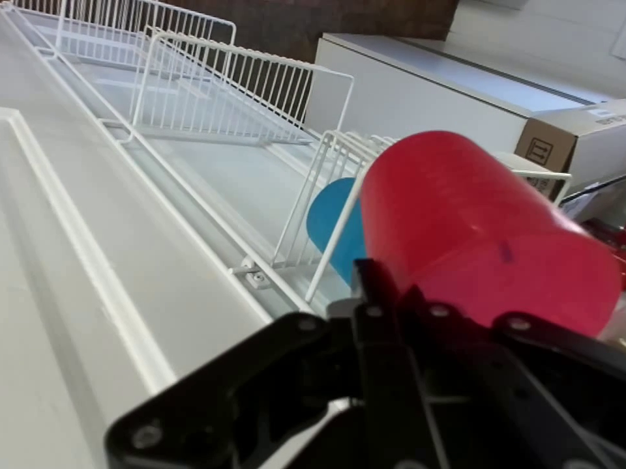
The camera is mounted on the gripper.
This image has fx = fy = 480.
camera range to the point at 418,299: 13.9 centimeters
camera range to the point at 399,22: 162.2 centimeters
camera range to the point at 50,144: 45.6 centimeters
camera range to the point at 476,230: 14.0 centimeters
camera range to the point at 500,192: 15.3 centimeters
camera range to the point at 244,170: 56.8 centimeters
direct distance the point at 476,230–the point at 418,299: 2.6 centimeters
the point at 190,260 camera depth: 34.7 centimeters
